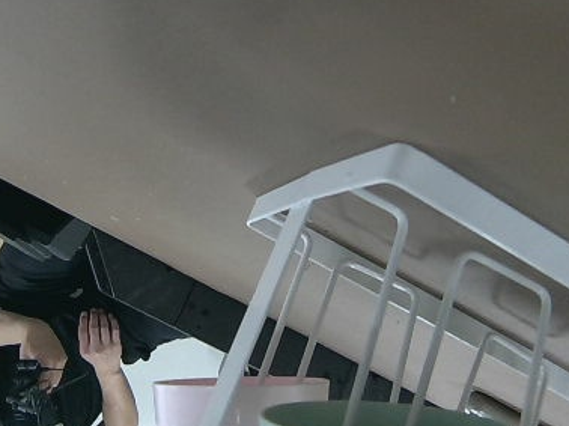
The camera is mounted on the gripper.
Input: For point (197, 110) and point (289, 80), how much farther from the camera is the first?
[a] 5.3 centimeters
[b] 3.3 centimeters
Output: a
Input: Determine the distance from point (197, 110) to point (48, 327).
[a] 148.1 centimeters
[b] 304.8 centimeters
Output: a
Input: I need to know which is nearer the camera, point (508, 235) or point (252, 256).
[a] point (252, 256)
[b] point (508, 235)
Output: b
